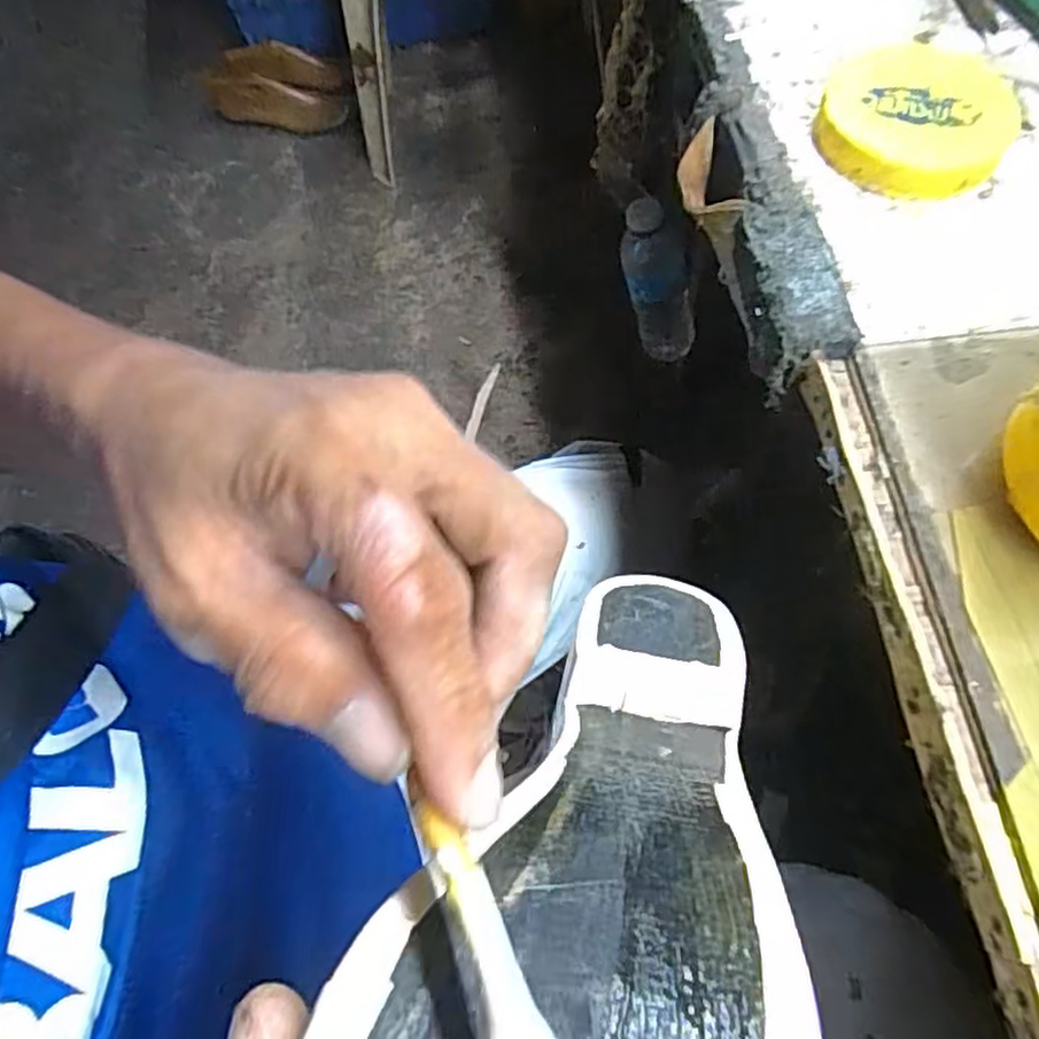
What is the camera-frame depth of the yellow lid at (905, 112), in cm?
36.5
